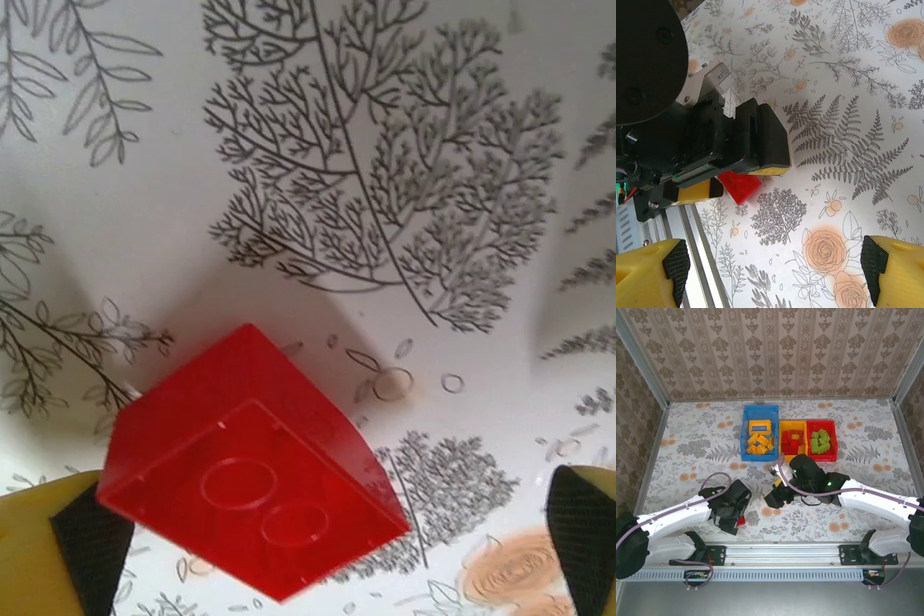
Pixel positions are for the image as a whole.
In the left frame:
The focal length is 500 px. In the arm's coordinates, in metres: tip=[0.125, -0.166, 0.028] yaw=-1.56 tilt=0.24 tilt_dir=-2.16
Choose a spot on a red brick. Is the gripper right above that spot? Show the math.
Red brick: at (251, 481)
Where the gripper would land: (339, 491)
Offset right in the image ~ -0.016 m
Offset up in the image ~ 0.011 m
Image right, in the arm's axes = (cos(yaw), sin(yaw)) = (cos(-1.56), sin(-1.56)) = (0.011, -1.000)
Image up, in the arm's axes = (-sin(yaw), cos(yaw)) = (1.000, 0.011)
Move = offset right * image right + offset up * image up = -0.016 * (0.011, -1.000) + 0.011 * (1.000, 0.011) = (0.011, 0.016) m
Target = tip + move = (0.125, -0.166) + (0.011, 0.016) = (0.136, -0.150) m
Length of the move = sqrt(0.011**2 + 0.016**2) = 0.019 m
Lined up (within 0.02 m)? 0.019 < 0.02, so yes
